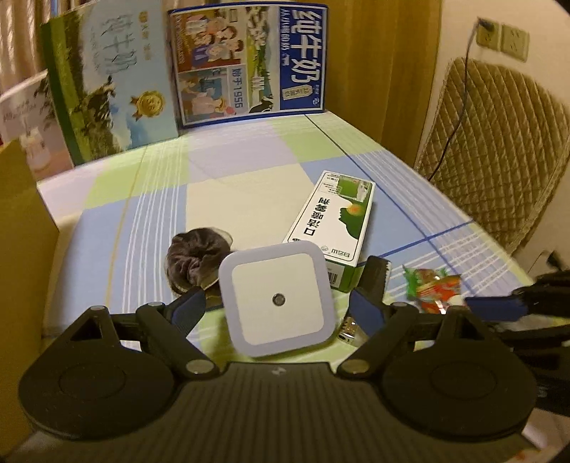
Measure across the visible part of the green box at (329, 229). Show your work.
Real span ≈ 5.7 cm
Edges: (294, 221), (365, 238)
Apparent span = √((365 − 294)² + (238 − 221)²) = 73 px
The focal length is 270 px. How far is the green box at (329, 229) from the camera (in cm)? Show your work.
Depth = focal length × real span ÷ apparent span = 270 × 5.7 ÷ 73 = 21.1 cm
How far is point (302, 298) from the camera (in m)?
0.152
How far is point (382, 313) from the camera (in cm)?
9.9
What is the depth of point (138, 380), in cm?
5.0
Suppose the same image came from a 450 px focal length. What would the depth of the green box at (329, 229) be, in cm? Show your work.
Depth = focal length × real span ÷ apparent span = 450 × 5.7 ÷ 73 = 35.1 cm
